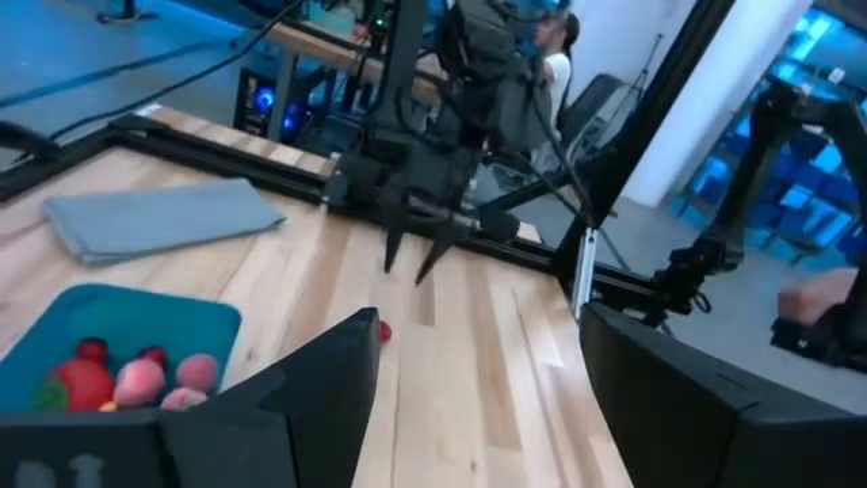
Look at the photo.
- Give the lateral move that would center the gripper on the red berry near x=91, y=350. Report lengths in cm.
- Left: 28.2 cm.
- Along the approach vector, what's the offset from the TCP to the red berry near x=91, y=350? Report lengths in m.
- 0.195 m.
